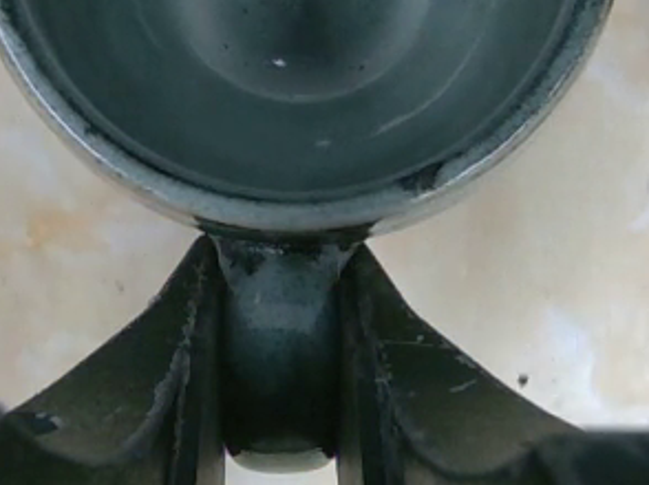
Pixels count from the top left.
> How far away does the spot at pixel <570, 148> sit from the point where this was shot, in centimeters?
22 cm or so.
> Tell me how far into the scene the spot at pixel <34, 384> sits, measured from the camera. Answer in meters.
Somewhere near 0.23 m.
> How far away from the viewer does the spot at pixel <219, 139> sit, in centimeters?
I'd estimate 12 cm.
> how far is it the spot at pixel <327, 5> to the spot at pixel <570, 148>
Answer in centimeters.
About 11 cm.
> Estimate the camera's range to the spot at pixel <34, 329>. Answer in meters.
0.23 m.
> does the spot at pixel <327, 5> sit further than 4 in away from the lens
yes
